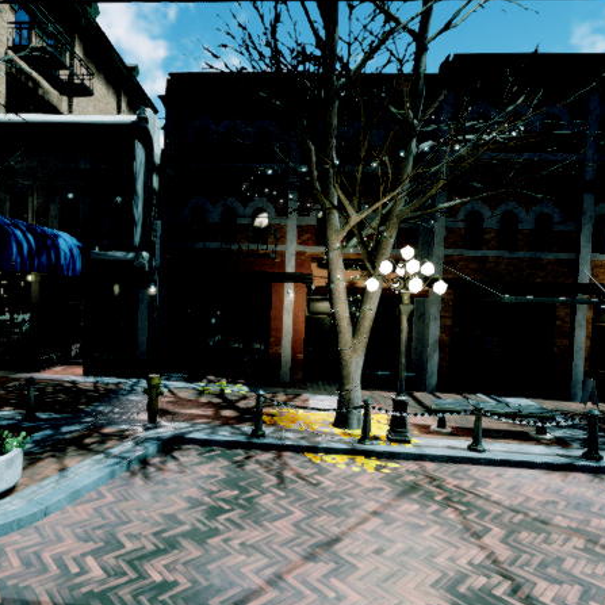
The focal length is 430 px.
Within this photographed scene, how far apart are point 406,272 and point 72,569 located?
6881mm

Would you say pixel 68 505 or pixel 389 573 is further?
pixel 68 505

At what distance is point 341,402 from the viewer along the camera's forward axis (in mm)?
9040

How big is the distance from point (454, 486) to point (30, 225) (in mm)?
10423

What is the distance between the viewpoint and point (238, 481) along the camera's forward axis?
6469 mm

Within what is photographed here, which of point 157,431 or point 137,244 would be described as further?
point 137,244

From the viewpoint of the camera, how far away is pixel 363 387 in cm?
1343

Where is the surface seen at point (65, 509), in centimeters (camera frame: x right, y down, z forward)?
(-303, 264, 517)

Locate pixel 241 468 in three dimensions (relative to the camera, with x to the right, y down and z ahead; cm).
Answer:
(-102, 271, 692)

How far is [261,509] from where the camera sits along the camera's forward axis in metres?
5.68

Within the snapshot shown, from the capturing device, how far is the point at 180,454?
288 inches

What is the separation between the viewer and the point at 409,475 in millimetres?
7267

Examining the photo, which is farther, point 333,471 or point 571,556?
point 333,471

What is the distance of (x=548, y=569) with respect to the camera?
5.03m

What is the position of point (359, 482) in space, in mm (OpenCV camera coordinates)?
(830, 2790, 6819)

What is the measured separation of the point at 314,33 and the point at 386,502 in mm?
7860

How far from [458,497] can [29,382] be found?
7777 mm

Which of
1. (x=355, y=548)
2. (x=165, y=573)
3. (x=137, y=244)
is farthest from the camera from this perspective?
(x=137, y=244)

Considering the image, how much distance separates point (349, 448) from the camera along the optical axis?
7.90m

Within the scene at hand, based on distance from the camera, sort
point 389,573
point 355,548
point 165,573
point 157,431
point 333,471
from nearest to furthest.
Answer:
point 165,573, point 389,573, point 355,548, point 333,471, point 157,431

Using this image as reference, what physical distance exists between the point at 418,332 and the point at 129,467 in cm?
965

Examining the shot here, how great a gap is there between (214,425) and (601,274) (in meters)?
11.8

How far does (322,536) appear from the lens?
5.19 meters
